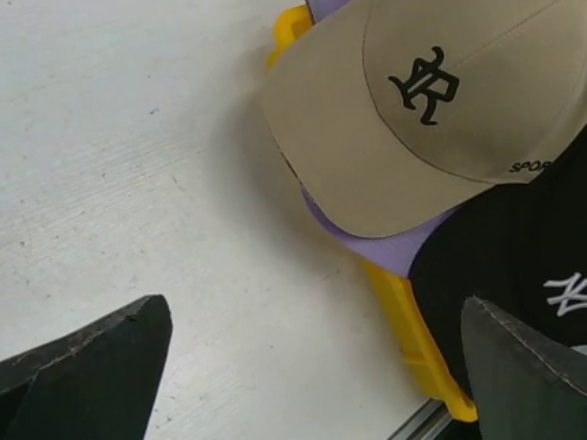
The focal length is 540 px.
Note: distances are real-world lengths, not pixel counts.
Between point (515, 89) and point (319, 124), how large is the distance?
0.423 feet

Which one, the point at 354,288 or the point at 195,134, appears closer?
the point at 195,134

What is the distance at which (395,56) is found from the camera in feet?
1.15

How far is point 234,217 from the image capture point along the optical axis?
44.0cm

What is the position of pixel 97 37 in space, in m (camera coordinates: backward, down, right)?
(-0.414, -0.135, -0.145)

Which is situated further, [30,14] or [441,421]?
[441,421]

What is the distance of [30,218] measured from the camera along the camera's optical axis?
0.37 metres

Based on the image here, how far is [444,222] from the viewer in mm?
431

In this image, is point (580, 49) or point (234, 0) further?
point (234, 0)

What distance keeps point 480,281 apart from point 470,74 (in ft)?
0.53

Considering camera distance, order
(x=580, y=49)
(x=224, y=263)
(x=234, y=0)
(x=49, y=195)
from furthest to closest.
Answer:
1. (x=234, y=0)
2. (x=224, y=263)
3. (x=49, y=195)
4. (x=580, y=49)

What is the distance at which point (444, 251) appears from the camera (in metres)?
0.42

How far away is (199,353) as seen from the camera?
40.8cm

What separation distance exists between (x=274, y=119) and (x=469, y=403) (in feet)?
0.93

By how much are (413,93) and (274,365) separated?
0.24 metres

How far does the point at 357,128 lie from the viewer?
0.37m

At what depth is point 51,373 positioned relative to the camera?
92mm

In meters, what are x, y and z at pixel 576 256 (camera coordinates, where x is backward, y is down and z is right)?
(-0.374, 0.027, 0.207)

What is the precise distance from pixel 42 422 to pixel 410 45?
12.36 inches

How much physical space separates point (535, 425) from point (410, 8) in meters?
0.31

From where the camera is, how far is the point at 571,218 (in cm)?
38.1

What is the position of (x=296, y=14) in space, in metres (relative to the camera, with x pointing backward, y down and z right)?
(-0.420, -0.158, 0.003)

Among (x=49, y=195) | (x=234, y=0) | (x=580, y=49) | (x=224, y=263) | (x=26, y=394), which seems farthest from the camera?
(x=234, y=0)
